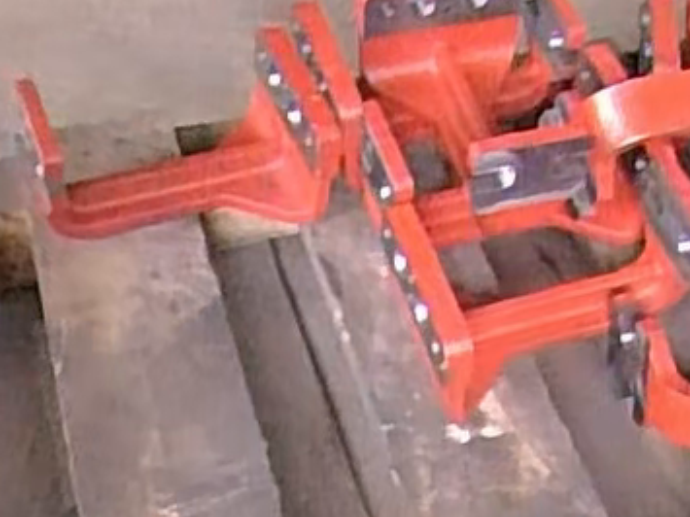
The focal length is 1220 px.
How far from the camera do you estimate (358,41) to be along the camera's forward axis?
2.473 ft

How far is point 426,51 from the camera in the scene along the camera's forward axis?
2.530 ft

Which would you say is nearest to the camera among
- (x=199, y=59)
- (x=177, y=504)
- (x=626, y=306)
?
(x=177, y=504)

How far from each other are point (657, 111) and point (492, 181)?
0.10 m

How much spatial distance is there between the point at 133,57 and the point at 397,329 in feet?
1.55

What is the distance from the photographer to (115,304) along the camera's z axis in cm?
71.3

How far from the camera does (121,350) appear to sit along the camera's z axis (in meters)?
0.69

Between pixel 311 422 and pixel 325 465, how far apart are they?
0.03m

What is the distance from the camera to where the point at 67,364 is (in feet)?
2.27

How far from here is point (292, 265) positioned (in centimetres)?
87.2

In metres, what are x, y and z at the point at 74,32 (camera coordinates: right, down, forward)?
(-0.231, -0.194, 1.069)

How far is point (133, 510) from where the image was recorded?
2.065ft

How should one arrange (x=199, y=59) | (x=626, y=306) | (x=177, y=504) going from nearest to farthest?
(x=177, y=504) < (x=626, y=306) < (x=199, y=59)

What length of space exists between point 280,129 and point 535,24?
0.18 m

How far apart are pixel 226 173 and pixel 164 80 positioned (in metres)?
0.32

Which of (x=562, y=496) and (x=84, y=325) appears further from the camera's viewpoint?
(x=84, y=325)

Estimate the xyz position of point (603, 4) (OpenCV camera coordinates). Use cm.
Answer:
(23.2, -22.8, 109.0)

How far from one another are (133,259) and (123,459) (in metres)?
0.13

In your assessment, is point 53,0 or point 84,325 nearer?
point 84,325

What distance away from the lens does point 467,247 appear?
0.75m

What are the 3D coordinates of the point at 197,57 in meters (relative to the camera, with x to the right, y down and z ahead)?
(-0.124, -0.169, 1.043)

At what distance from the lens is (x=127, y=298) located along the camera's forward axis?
71.4cm
